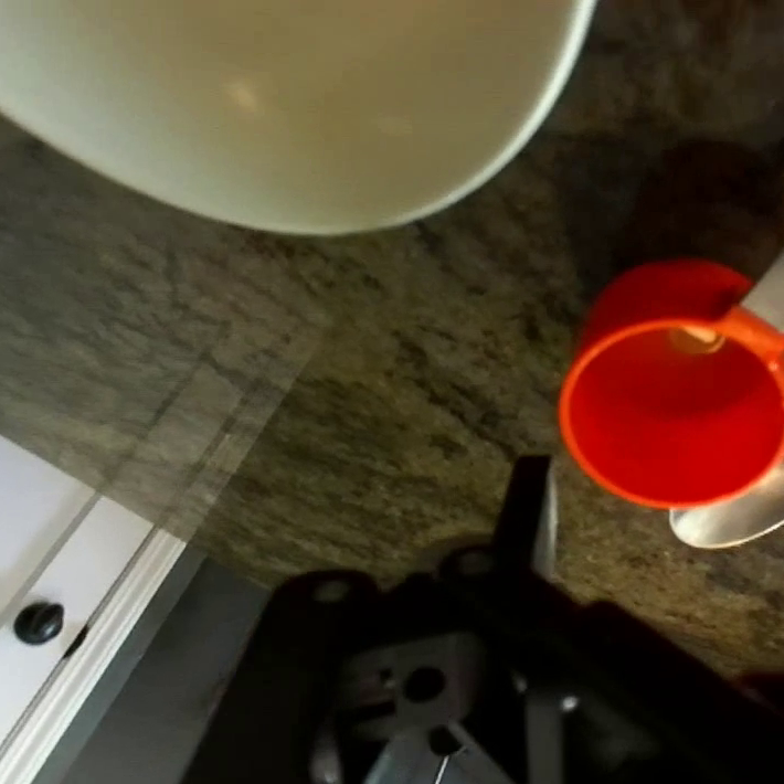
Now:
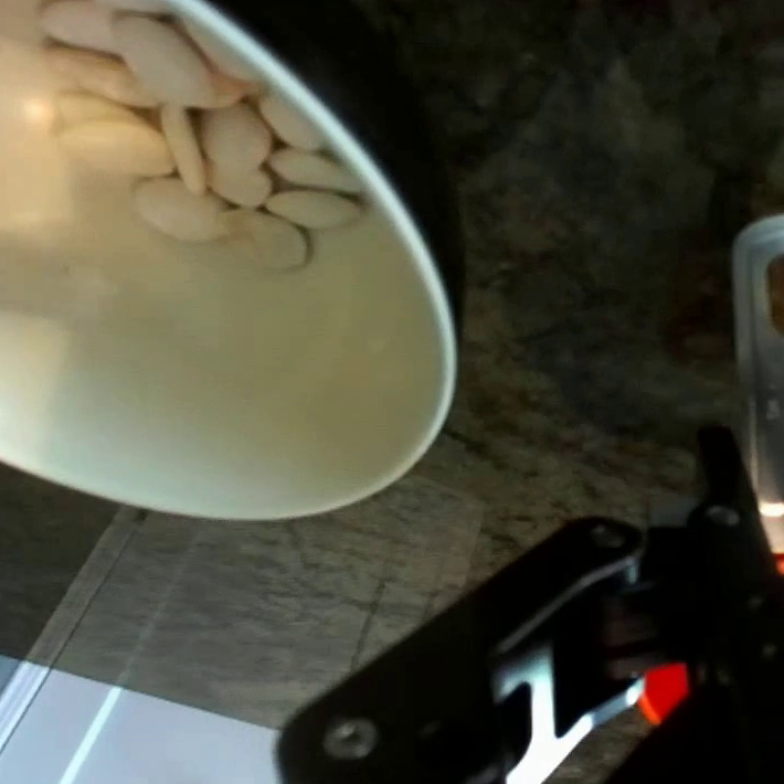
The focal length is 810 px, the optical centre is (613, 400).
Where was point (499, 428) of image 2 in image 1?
[467, 227]
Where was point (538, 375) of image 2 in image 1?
[537, 184]
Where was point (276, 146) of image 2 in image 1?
out of view
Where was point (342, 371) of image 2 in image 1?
[361, 74]
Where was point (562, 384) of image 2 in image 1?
[559, 204]
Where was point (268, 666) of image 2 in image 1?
[82, 400]
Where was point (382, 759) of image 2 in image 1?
on the gripper
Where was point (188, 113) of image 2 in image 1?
out of view
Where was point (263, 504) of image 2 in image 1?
[215, 193]
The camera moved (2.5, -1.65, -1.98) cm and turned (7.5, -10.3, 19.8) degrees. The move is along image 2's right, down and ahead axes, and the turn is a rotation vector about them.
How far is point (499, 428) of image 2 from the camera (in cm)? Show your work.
Same point in image 1: (467, 227)
Lens distortion: small
Corrected for the turn = (467, 227) rotated by (-7.5, 10.3, -19.8) degrees = (583, 369)
Parallax in x = 583 − 499 = 84 px
Pixels from centre = 583 − 613 = -30 px
Depth = (focal length × move right − pixels from centre × move ahead) / parallax = (810 × 2.5 − (-30) × (-1.98)) / 84 = (2025 − 59.4) / 84 = 1965.6 / 84 = 23.4 cm
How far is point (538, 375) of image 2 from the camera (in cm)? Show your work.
Same point in image 1: (537, 184)
Lens distortion: small
Corrected for the turn = (537, 184) rotated by (-7.5, 10.3, -19.8) degrees = (632, 306)
Parallax in x = 632 − 538 = 94 px
Pixels from centre = 632 − 613 = 19 px
Depth = (focal length × move right − pixels from centre × move ahead) / parallax = (810 × 2.5 − 19 × (-1.98)) / 94 = (2025 − (-37.62)) / 94 = 2062.62 / 94 = 21.9 cm
